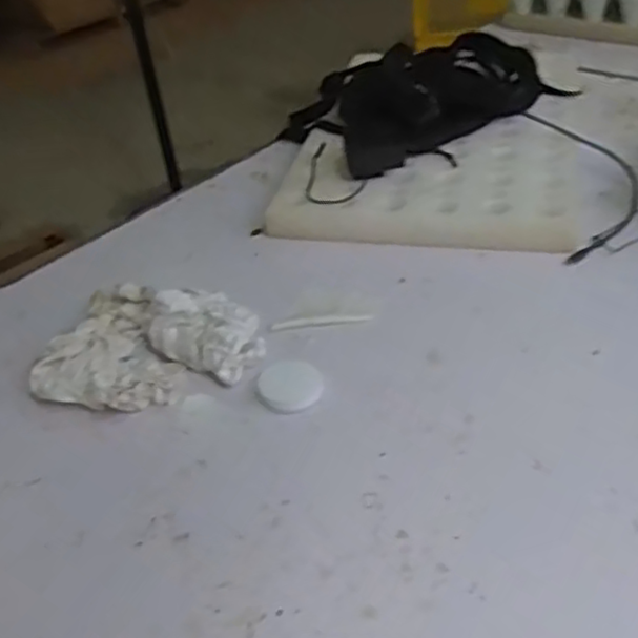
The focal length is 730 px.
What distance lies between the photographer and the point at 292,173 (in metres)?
0.97

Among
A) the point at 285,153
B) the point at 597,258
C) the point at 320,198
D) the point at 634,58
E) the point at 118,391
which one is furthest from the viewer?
the point at 634,58

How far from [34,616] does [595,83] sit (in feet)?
3.63

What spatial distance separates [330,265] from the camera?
0.87 meters

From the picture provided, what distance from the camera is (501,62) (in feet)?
3.70

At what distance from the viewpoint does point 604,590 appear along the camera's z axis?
50.9 cm

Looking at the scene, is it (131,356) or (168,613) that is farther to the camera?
(131,356)

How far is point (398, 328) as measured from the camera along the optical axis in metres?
0.76

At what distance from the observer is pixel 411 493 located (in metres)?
0.59

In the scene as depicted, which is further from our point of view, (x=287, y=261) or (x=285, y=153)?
(x=285, y=153)

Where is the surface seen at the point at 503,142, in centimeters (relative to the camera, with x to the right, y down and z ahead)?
(24.5, -23.4, 98.7)

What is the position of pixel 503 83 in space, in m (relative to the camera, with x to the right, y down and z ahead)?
(0.279, -0.355, 1.127)

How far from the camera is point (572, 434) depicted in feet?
2.05

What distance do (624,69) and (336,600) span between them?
1.14 metres

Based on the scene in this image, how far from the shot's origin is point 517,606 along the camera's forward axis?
507 millimetres

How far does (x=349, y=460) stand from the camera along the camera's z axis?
62.6 centimetres

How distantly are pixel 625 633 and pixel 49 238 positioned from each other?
7.578 ft

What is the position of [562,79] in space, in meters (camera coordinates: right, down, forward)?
(0.385, -0.378, 1.181)

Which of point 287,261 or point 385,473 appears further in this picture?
point 287,261

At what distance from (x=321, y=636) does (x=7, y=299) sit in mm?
586

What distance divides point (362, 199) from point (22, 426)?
1.576 ft

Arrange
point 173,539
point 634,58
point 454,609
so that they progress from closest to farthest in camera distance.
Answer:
point 454,609 → point 173,539 → point 634,58

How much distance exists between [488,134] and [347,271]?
0.32 metres
